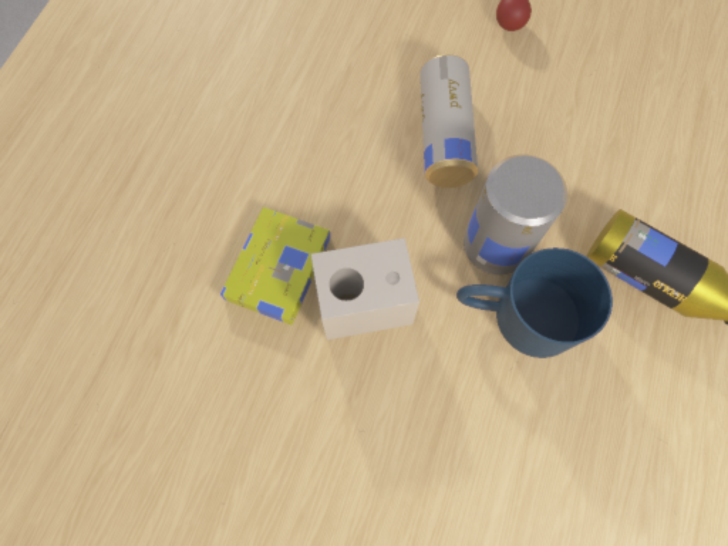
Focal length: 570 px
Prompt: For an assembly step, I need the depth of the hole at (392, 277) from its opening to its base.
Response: ~0.3 centimeters

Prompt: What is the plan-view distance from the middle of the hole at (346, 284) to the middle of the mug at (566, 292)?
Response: ~18.3 centimeters

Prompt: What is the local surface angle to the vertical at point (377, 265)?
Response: ~90 degrees

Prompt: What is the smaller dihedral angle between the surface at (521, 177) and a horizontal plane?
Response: ~0 degrees

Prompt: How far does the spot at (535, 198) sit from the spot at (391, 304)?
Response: ~14.5 centimeters

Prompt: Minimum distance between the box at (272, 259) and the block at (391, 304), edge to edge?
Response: ~0.5 centimeters

